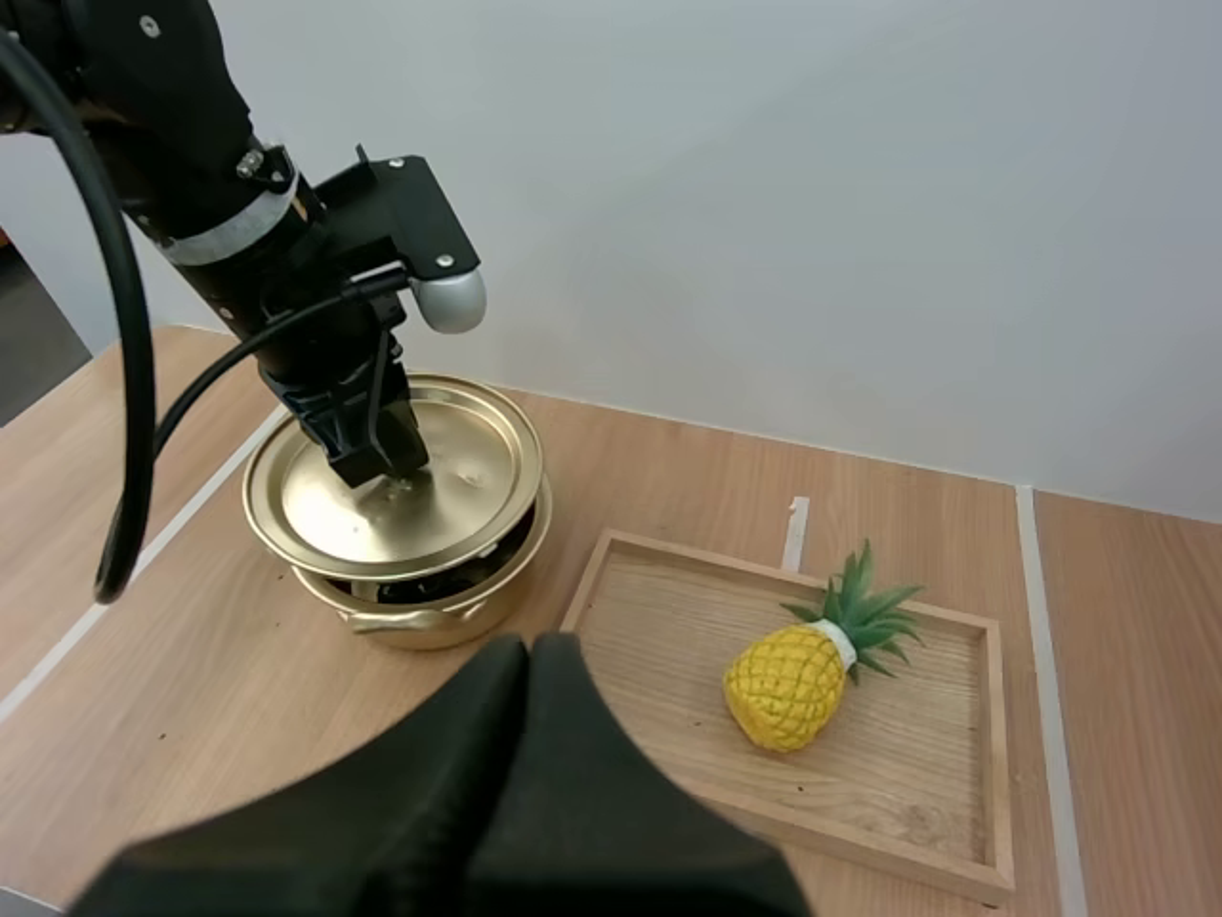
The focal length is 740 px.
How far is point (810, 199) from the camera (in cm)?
46.3
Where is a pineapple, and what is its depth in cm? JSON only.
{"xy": [783, 686], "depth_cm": 38.6}
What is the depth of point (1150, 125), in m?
0.382
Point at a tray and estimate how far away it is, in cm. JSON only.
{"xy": [898, 791], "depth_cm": 40.1}
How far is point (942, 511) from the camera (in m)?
0.555
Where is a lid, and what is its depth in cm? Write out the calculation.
Position in the image: (384, 530)
Edges: (256, 533), (535, 433)
Apparent size = sqrt((535 - 256)^2 + (533 - 433)^2) = 296 px
Physical size ≈ 16.8 cm
Distance from the camera = focal length * physical size / apparent size = 740 * 16.8 / 296 = 42.0 cm
